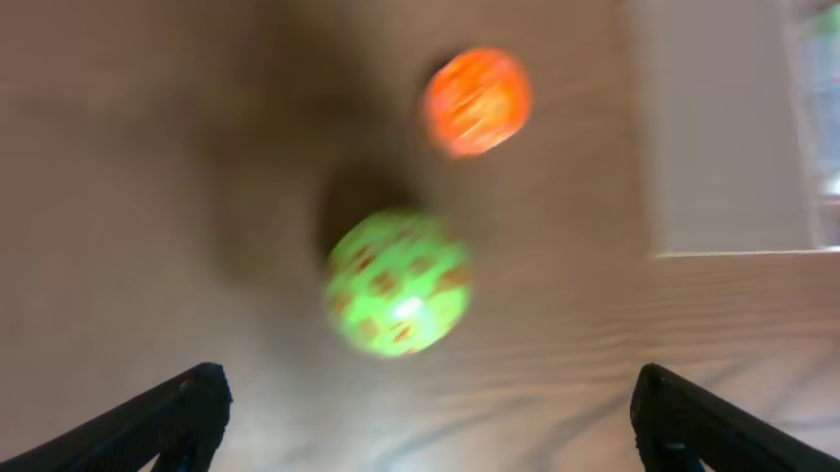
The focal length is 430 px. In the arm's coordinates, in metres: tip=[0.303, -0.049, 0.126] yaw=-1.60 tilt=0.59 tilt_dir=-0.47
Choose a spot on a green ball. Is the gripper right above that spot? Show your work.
Green ball: at (398, 283)
Going straight down, the gripper lands at: (366, 334)
Gap right in the picture ≈ 0.010 m
Gap up in the picture ≈ 0.020 m
Picture right, in the arm's axes = (cos(yaw), sin(yaw)) = (cos(-1.60), sin(-1.60)) = (-0.029, -1.000)
Picture up, in the arm's axes = (-sin(yaw), cos(yaw)) = (1.000, -0.029)
Move = gap right × picture right + gap up × picture up = 0.010 × (-0.029, -1.000) + 0.020 × (1.000, -0.029) = (0.020, -0.011) m
Goal = tip + move = (0.303, -0.049) + (0.020, -0.011) = (0.323, -0.060) m
Distance to move = √(0.020² + (-0.011)²) = 0.023 m
Lined up (within 0.02 m)? 0.023 ≥ 0.02, so no
